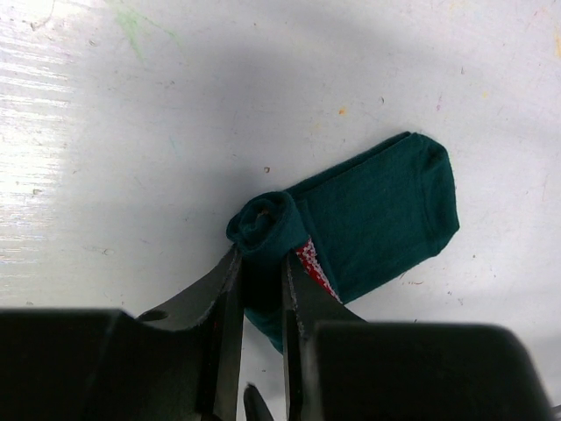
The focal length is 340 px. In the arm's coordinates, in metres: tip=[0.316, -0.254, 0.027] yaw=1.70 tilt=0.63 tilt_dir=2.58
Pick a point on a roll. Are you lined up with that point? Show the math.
Roll: pixel (263, 221)
Going straight down, the gripper lands at: (265, 253)
Error right in the image: about 0.000 m
Error up in the image: about 0.014 m
Image right, in the arm's axes = (cos(yaw), sin(yaw)) = (cos(1.70), sin(1.70)) = (-0.129, 0.992)
Image up, in the arm's axes = (-sin(yaw), cos(yaw)) = (-0.992, -0.129)
Move = error right * image right + error up * image up = 0.000 * (-0.129, 0.992) + 0.014 * (-0.992, -0.129) = (-0.014, -0.002) m
Target = tip + move = (0.316, -0.254) + (-0.014, -0.002) = (0.302, -0.256) m
Distance to move = sqrt((-0.014)^2 + (-0.002)^2) = 0.014 m
Lined up (within 0.02 m)? 0.014 < 0.02, so yes
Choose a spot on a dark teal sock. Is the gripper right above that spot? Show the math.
Dark teal sock: pixel (386, 210)
Going straight down, the gripper lands at: (265, 253)
Error right in the image: about 0.074 m
Error up in the image: about 0.003 m
Image right, in the arm's axes = (cos(yaw), sin(yaw)) = (cos(1.70), sin(1.70)) = (-0.129, 0.992)
Image up, in the arm's axes = (-sin(yaw), cos(yaw)) = (-0.992, -0.129)
Move = error right * image right + error up * image up = 0.074 * (-0.129, 0.992) + 0.003 * (-0.992, -0.129) = (-0.013, 0.073) m
Target = tip + move = (0.316, -0.254) + (-0.013, 0.073) = (0.303, -0.181) m
Distance to move = sqrt((-0.013)^2 + 0.073^2) = 0.074 m
Lined up (within 0.02 m)? 0.074 >= 0.02, so no
